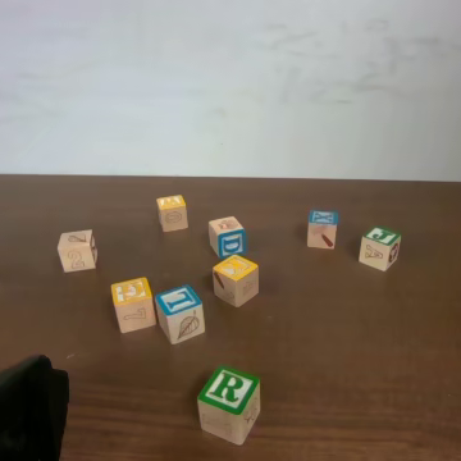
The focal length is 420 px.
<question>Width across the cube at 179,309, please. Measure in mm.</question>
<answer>35</answer>
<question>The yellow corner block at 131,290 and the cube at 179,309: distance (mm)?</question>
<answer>51</answer>
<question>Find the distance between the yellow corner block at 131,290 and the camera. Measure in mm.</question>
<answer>346</answer>
